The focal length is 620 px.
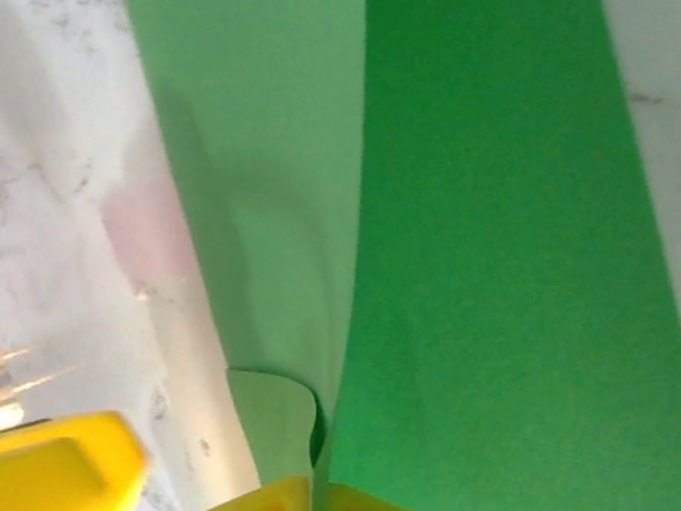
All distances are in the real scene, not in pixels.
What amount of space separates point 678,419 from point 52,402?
10.97 inches

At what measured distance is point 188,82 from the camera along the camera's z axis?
4.99 inches

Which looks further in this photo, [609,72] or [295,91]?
[295,91]

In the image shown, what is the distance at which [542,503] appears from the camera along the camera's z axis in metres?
0.09

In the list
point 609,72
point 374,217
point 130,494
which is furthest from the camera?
point 130,494

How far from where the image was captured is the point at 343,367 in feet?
0.36

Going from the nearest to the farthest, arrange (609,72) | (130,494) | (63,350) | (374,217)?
(609,72), (374,217), (130,494), (63,350)

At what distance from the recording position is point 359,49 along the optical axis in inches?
3.55

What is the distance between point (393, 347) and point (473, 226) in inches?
1.04

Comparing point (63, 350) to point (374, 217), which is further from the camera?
point (63, 350)

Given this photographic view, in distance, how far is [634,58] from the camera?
6.4 centimetres

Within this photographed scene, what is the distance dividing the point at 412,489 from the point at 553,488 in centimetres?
2.8

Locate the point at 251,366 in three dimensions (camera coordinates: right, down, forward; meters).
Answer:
(-0.020, 0.025, 0.136)

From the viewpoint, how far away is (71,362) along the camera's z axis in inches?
9.53

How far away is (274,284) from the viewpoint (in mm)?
122

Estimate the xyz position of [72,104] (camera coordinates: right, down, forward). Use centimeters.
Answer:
(-7.7, -4.3, 17.4)

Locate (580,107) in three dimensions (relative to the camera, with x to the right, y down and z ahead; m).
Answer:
(0.026, -0.016, 0.068)

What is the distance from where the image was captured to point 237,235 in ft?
0.42

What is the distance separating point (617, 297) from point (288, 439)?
8.2cm

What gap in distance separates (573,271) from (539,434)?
0.02 m

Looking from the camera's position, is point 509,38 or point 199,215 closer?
point 509,38

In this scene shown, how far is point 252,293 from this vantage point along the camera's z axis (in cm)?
12.8
